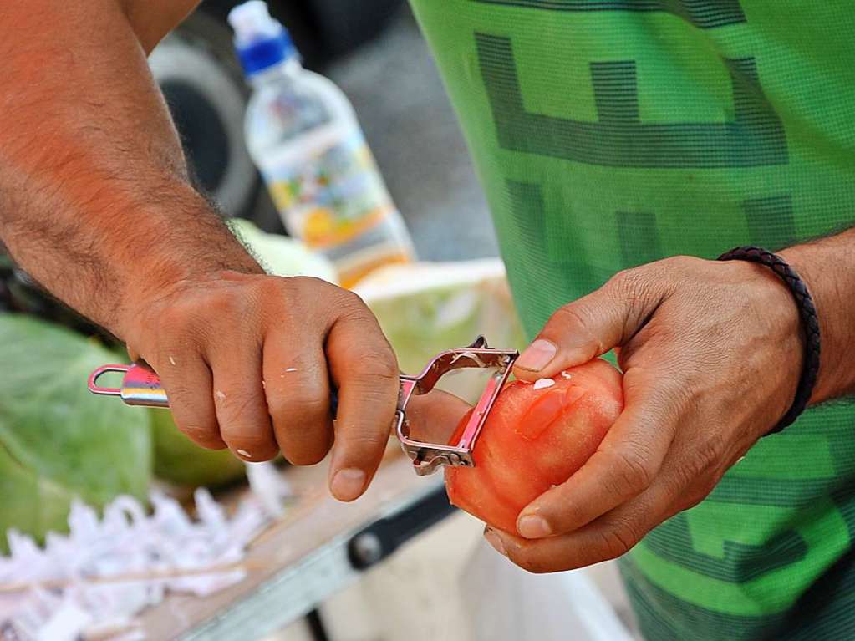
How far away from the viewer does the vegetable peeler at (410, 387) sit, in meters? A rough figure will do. 0.67 meters
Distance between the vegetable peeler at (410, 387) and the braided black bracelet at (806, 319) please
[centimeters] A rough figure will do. 17 centimeters
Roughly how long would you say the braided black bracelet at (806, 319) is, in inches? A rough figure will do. 3 inches
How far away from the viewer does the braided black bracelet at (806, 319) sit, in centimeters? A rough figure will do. 69 centimeters
